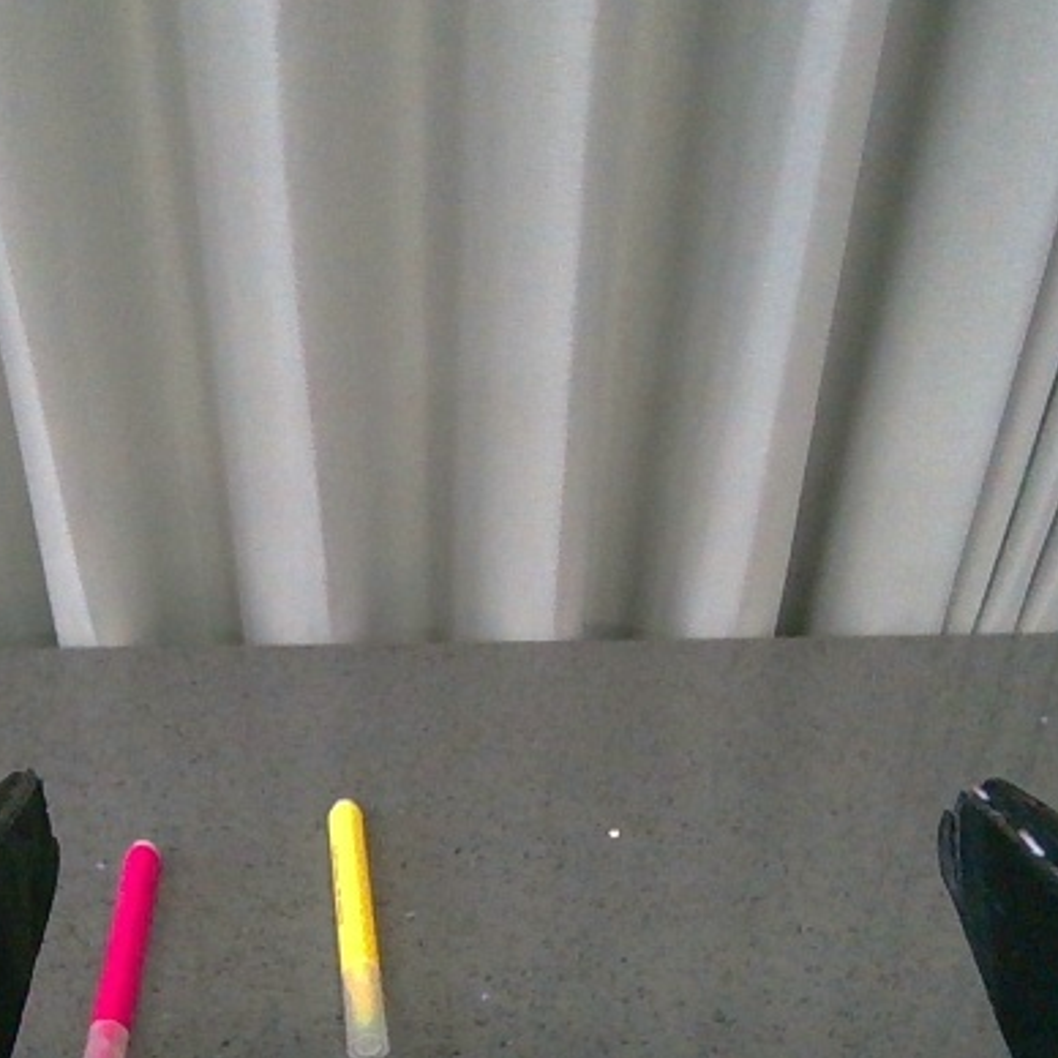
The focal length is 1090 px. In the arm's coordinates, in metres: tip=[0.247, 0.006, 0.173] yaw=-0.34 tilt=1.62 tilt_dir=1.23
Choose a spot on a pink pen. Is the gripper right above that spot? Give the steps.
Pink pen: pixel (115, 983)
Where the gripper would land: below the image
Offset right in the image ~ -0.127 m
Offset up in the image ~ 0.228 m
Image right, in the arm's axes = (cos(yaw), sin(yaw)) = (cos(-0.34), sin(-0.34)) = (0.943, -0.333)
Image up, in the arm's axes = (-sin(yaw), cos(yaw)) = (0.333, 0.943)
Move = offset right * image right + offset up * image up = -0.127 * (0.943, -0.333) + 0.228 * (0.333, 0.943) = (-0.044, 0.257) m
New position = tip + move = (0.247, 0.006) + (-0.044, 0.257) = (0.203, 0.263) m
Distance to move = sqrt((-0.044)**2 + 0.257**2) = 0.261 m
Lined up (within 0.02 m)? 0.261 >= 0.02, so no
